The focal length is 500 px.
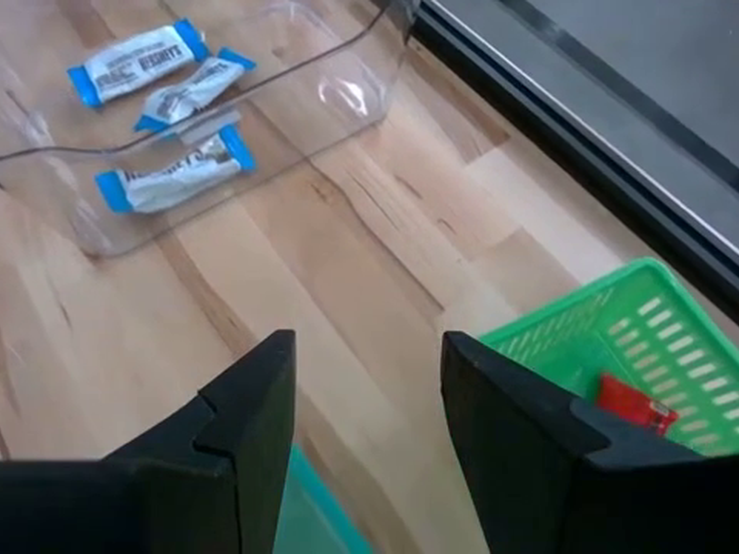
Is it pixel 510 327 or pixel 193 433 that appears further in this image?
pixel 510 327

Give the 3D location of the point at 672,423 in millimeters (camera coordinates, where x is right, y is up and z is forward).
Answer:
(147, -72, 253)

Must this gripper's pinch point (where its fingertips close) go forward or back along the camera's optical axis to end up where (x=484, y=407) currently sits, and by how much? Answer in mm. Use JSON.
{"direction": "back", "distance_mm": 23}

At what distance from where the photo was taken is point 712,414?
0.236 meters

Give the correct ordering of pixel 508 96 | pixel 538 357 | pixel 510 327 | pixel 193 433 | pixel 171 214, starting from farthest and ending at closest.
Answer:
1. pixel 508 96
2. pixel 171 214
3. pixel 538 357
4. pixel 510 327
5. pixel 193 433

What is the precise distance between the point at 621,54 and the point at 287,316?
5.388 ft

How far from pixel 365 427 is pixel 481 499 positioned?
17.0cm

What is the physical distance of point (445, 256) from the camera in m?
0.298

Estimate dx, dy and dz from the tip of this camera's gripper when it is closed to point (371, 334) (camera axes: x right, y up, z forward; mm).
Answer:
(-2, -14, 165)

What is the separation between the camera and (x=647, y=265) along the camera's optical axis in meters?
0.235

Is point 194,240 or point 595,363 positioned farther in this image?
point 194,240

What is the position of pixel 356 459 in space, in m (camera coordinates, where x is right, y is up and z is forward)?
(-0.007, -0.090, 0.246)

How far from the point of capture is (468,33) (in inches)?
13.89

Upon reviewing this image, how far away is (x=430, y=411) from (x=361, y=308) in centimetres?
6.6

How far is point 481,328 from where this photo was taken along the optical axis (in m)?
0.280

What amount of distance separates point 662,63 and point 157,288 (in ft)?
5.616

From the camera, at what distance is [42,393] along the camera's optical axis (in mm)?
249

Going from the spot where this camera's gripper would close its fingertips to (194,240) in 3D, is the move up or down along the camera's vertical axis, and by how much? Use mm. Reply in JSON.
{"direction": "up", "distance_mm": 40}

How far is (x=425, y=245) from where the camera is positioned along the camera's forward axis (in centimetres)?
30.0

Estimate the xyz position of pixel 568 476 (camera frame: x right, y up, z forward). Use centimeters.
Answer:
(2.5, -2.5, 6.4)

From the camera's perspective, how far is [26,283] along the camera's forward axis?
0.900ft

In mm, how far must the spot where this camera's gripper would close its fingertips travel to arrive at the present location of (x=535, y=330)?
139

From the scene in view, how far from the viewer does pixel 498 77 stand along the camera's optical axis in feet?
1.107

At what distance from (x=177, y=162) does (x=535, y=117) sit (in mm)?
227

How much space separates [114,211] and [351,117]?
163mm

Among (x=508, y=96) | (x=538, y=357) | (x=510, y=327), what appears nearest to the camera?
(x=510, y=327)

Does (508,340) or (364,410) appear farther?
(364,410)
